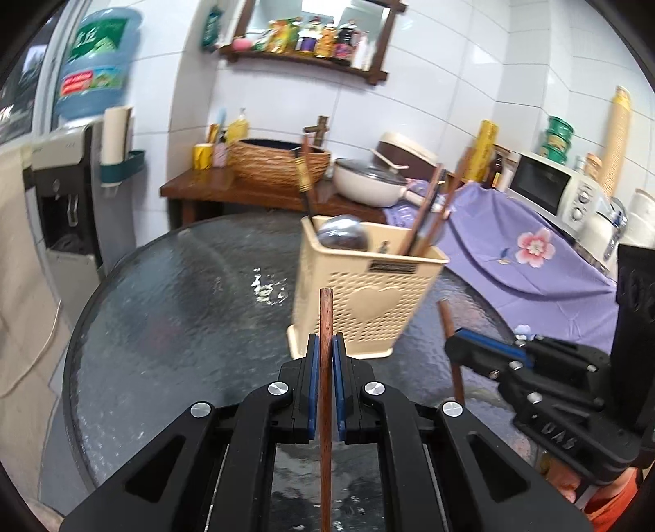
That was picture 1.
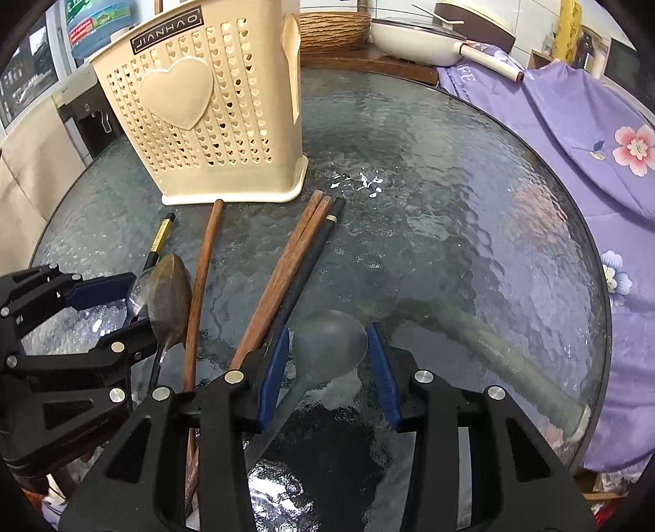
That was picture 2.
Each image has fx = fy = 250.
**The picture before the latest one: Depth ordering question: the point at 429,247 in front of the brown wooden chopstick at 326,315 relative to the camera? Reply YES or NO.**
NO

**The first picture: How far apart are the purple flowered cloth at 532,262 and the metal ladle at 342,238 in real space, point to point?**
81.5 cm

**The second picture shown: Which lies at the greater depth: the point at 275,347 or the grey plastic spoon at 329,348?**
That would be the grey plastic spoon at 329,348.

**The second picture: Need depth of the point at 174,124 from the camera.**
12.4 cm or so.

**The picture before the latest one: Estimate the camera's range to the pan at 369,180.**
Looks like 77.7 cm.

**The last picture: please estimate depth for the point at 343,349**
Close to 11.9 cm.

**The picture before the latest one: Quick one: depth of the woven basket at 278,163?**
72.8 cm.

